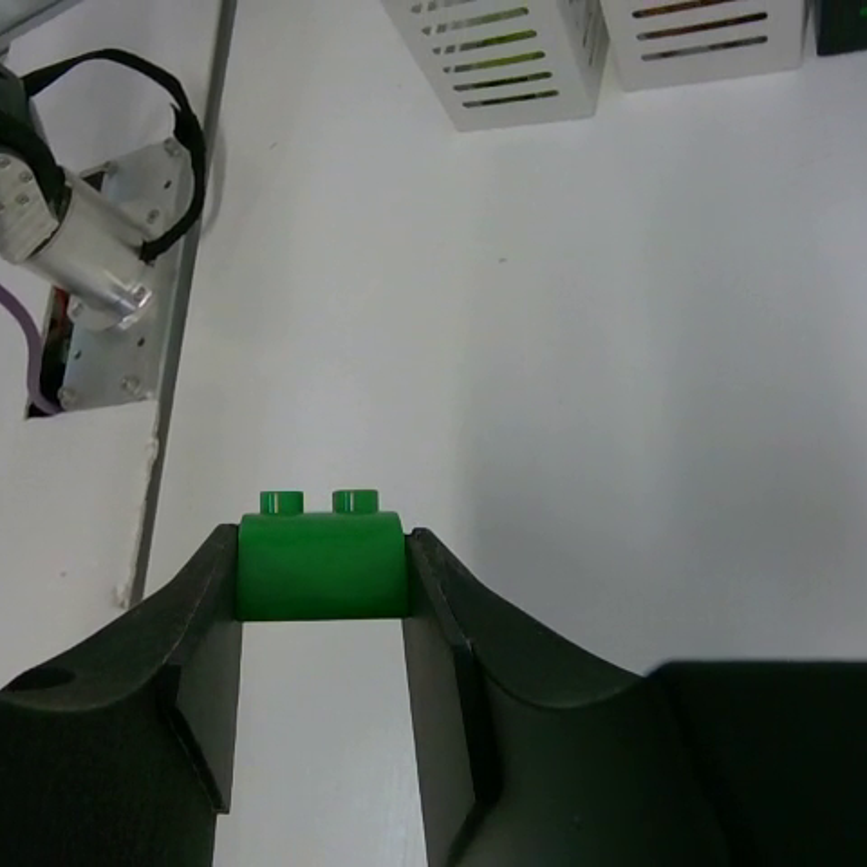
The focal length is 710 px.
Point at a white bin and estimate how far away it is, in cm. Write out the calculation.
Pixel: (503, 62)
Edges: (421, 65), (602, 65)
Size in pixels = 602 - 421 = 181 px
Physical size ≈ 8.7 cm
Depth = focal length · physical size / size in pixels = 710 · 8.7 / 181 = 34.1 cm
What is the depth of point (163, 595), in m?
0.11
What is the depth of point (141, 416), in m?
0.45
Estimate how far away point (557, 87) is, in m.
0.34
